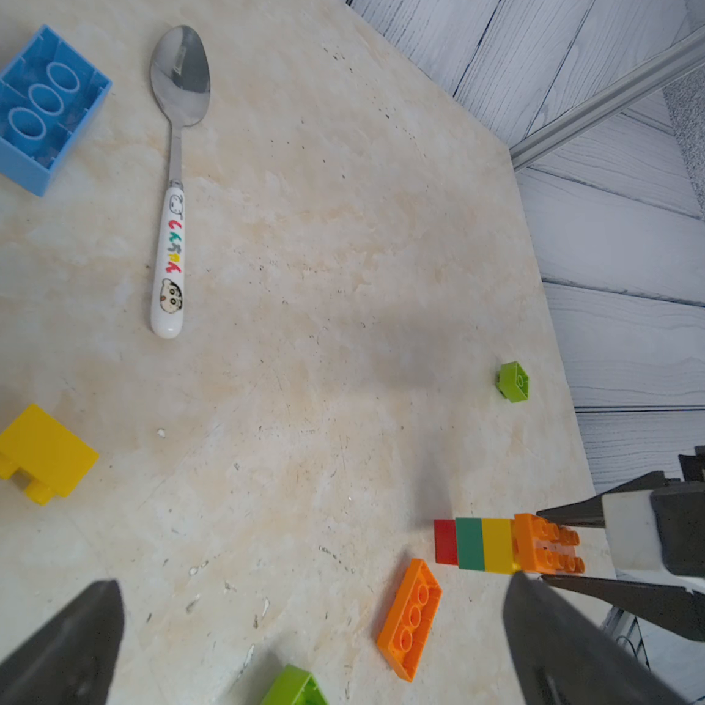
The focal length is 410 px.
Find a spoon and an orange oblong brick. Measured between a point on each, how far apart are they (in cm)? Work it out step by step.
Spoon: pixel (178, 71), depth ≈ 24.3 cm
Orange oblong brick: pixel (403, 637), depth ≈ 26.7 cm
Difference across the image ≈ 35.6 cm
Depth difference = 26.7 − 24.3 = 2.4 cm
Total distance = √(difference across the image² + depth difference²) = √(35.6² + 2.4²) = 35.7 cm
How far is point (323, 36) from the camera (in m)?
0.398
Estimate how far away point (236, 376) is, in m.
0.241
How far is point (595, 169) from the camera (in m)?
0.669
